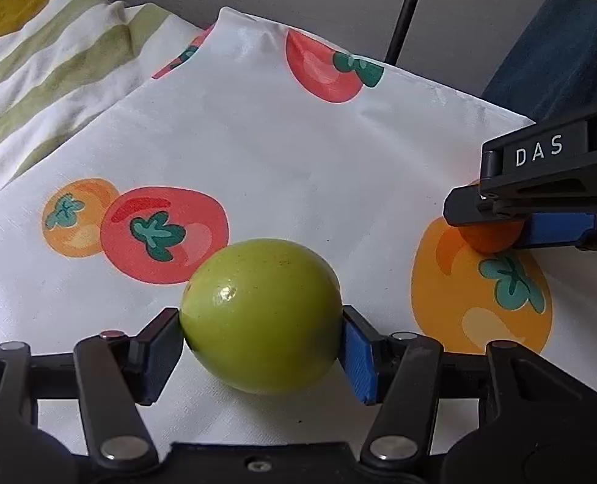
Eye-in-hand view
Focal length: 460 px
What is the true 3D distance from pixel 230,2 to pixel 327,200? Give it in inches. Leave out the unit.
28.5
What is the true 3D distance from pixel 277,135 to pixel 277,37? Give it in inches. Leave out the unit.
3.3
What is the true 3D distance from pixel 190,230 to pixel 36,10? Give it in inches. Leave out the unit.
27.9
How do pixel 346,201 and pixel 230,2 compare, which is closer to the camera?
pixel 346,201
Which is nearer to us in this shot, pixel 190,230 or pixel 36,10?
pixel 190,230
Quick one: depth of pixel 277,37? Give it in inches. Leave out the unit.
11.5
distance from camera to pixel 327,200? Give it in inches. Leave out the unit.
9.2
